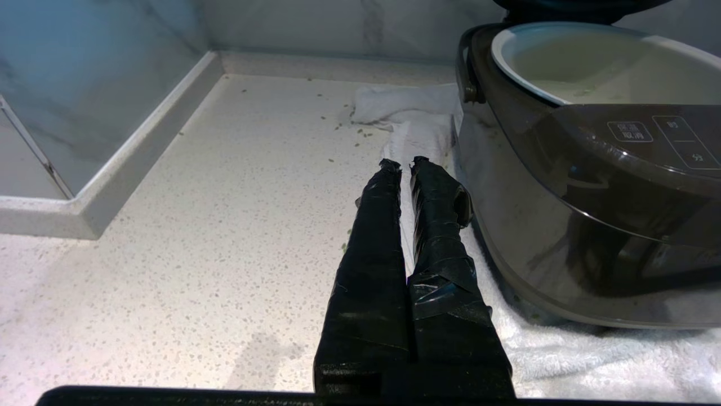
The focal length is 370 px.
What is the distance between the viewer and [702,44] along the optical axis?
59.8 centimetres

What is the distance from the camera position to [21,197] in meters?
0.369

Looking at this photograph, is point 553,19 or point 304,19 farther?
point 304,19

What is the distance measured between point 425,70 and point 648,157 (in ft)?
1.585

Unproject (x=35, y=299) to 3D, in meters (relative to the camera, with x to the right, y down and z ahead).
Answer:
(-0.300, 0.084, 0.334)

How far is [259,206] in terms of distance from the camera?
425 millimetres

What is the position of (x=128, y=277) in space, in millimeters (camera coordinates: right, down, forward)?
(-226, 67, 352)

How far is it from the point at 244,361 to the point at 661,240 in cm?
30.6

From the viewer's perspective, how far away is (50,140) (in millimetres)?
337

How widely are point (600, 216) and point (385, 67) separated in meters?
0.504

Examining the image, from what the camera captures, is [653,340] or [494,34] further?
[494,34]

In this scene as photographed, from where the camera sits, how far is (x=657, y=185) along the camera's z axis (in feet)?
0.640

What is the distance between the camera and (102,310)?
0.328 metres

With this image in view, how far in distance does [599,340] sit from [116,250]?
0.458 meters

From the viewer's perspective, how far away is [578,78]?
0.453m

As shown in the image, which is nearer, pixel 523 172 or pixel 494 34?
pixel 523 172

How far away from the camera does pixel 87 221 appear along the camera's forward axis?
14.53 inches

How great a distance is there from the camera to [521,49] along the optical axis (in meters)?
0.425

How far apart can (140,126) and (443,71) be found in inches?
18.46

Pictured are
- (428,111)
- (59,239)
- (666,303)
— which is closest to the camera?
(666,303)

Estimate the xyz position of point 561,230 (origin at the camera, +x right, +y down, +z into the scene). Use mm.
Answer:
(132, 15, 241)

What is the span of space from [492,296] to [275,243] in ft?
0.729

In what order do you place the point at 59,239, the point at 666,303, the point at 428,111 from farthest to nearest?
the point at 428,111
the point at 59,239
the point at 666,303
